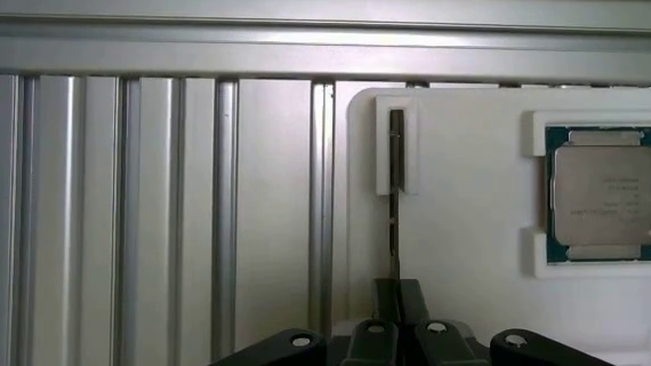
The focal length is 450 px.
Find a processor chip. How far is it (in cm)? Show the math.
Pixel: (604, 170)
Opposite edges: (603, 128), (604, 259)
Size in the image = sqrt((604 - 603)^2 + (259 - 128)^2) = 131 px
Actual size ≈ 5.1 cm
Depth = focal length * actual size / size in the image = 450 * 5.1 / 131 = 17.5 cm
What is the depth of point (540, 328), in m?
0.18
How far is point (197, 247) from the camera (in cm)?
18.5
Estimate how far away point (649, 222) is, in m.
0.17
